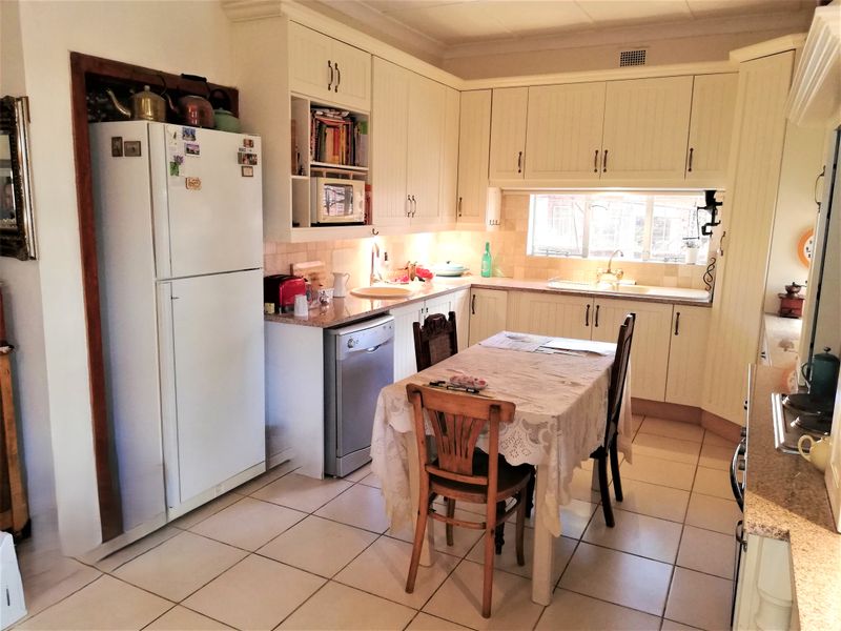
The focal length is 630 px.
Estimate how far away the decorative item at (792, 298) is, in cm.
392.3
